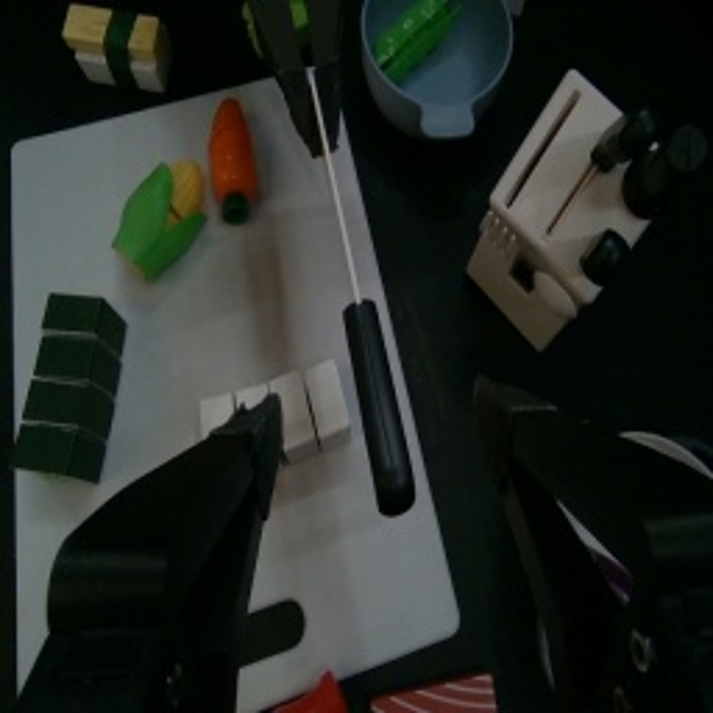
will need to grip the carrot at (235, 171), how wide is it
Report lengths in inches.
~1.3 in

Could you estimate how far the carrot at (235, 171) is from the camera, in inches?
~13.1 in

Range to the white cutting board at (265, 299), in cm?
~33.4 cm

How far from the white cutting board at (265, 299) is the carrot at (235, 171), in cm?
~7.7 cm

